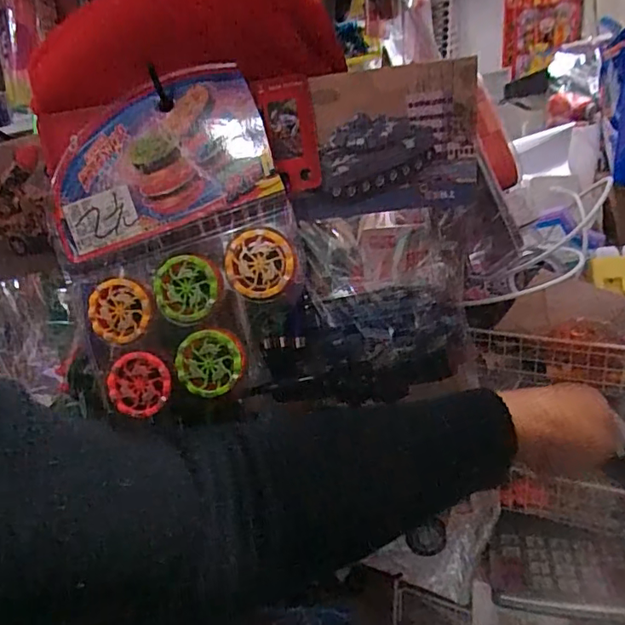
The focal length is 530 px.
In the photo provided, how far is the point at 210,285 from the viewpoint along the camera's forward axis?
0.340m

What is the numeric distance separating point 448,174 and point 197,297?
0.181 m

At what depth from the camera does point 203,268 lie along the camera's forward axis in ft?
1.115

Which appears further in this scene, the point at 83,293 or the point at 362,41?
the point at 362,41

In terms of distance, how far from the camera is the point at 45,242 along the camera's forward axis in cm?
37.5

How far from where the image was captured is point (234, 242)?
1.093ft

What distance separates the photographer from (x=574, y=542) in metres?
0.465

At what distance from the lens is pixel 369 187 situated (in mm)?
357

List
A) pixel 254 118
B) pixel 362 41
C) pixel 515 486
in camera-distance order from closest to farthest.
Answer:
pixel 254 118
pixel 515 486
pixel 362 41

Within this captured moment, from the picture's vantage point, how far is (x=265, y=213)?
0.338 meters

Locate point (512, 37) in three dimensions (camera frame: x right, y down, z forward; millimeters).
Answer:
(476, -655, 1270)

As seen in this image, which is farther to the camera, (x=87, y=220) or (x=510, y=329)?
(x=510, y=329)

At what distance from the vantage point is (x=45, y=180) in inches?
13.94

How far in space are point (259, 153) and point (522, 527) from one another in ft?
1.302

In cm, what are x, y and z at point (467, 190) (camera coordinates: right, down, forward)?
(10.2, -8.0, 35.0)

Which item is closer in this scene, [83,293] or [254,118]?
[254,118]

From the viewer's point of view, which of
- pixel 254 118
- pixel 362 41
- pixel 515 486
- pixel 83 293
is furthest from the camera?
pixel 362 41

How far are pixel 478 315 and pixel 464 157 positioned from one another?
0.160 meters

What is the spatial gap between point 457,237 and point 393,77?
11.1 cm

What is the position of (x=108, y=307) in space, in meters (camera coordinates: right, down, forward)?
(-0.135, -0.003, 0.352)

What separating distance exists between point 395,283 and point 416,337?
4.0 centimetres

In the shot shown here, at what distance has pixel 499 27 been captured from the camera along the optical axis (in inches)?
50.13

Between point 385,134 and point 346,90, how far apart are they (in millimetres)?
37
